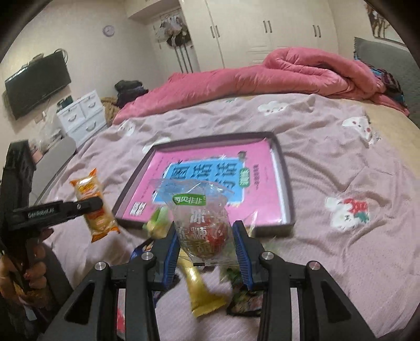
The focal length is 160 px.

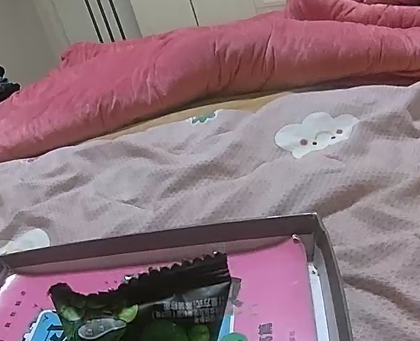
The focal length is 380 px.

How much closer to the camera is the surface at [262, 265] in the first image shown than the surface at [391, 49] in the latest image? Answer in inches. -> 21.6
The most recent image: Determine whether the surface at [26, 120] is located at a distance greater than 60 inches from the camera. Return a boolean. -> false
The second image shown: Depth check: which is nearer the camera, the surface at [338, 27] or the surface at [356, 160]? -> surface at [356, 160]
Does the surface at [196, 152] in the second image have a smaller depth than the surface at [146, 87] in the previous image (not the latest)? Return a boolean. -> true
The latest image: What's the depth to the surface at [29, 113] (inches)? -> 28.1
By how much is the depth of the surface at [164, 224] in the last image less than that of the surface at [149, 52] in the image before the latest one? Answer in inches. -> 72.7
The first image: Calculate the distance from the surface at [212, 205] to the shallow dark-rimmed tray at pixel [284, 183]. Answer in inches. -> 7.0
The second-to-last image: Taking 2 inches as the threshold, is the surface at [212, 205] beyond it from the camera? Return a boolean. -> true
